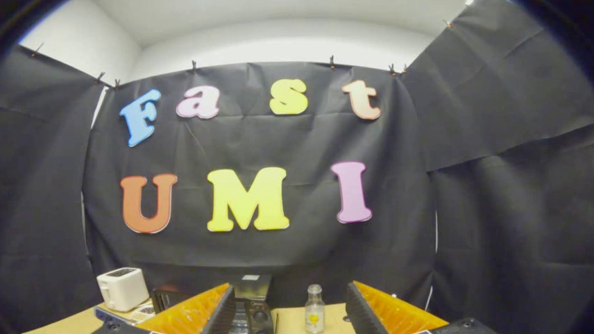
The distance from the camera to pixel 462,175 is 79.9 cm.
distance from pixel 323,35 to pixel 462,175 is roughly 175.4 cm
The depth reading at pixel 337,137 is 106.9 cm.
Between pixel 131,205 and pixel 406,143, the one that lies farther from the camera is pixel 406,143.
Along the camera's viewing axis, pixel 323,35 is 172.3 cm out.
